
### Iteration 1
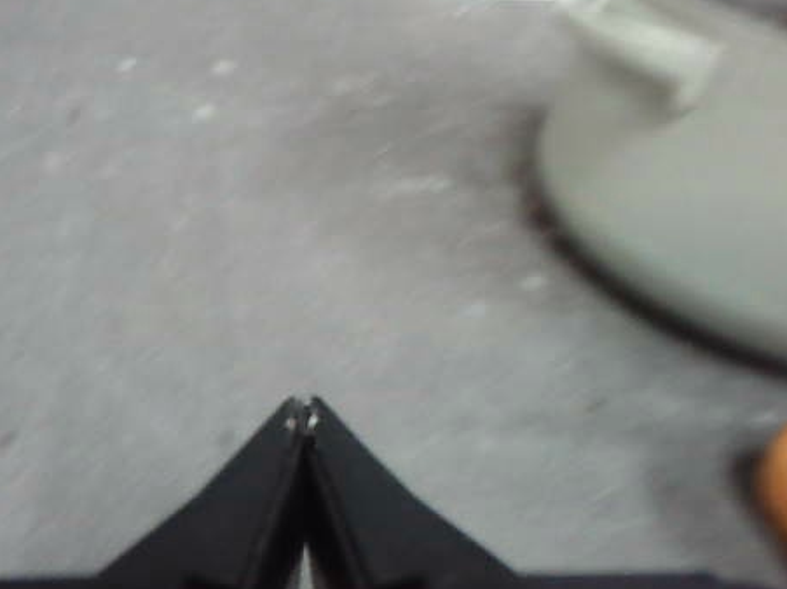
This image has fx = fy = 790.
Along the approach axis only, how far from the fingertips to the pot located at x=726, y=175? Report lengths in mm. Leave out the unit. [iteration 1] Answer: 173

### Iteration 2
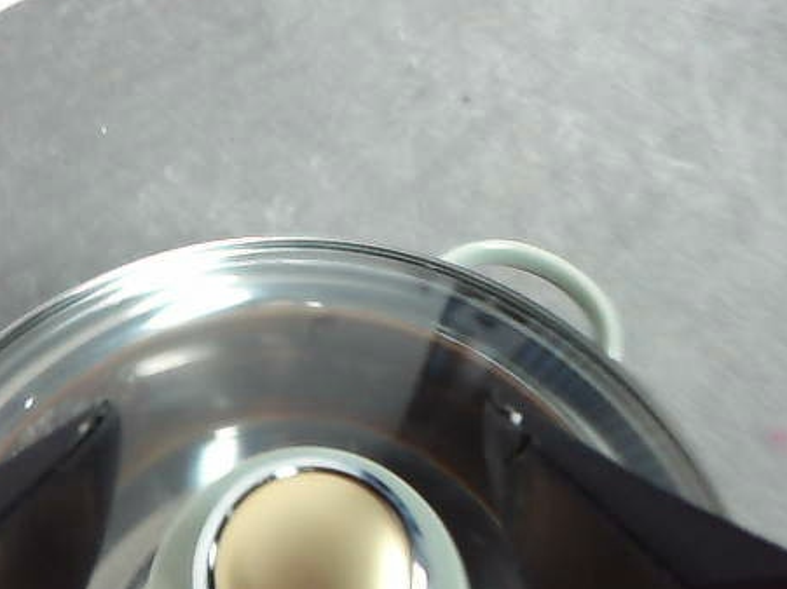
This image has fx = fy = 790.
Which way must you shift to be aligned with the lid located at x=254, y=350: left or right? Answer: left
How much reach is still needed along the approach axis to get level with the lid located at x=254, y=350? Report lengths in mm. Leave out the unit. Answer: 125
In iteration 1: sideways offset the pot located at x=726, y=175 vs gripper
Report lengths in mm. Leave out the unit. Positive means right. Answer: +157
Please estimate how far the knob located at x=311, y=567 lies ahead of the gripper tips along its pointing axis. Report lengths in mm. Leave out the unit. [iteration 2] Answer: 11
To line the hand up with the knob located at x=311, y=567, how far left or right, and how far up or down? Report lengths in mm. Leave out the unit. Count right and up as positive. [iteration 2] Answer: (+2, -39)
